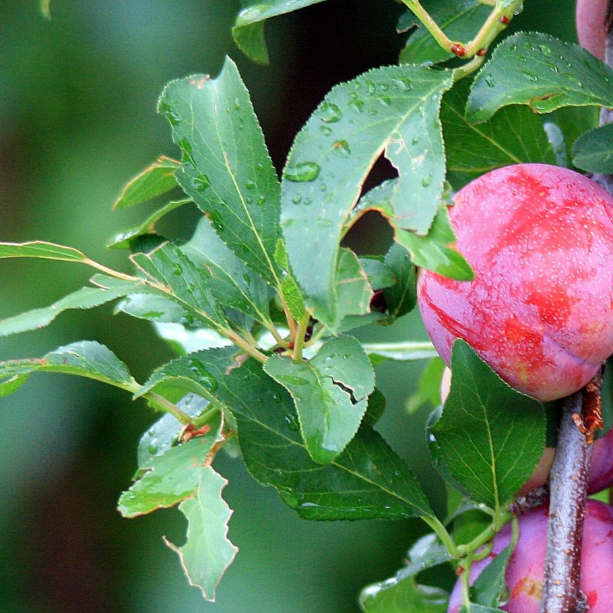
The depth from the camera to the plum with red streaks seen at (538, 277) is 363 millimetres.
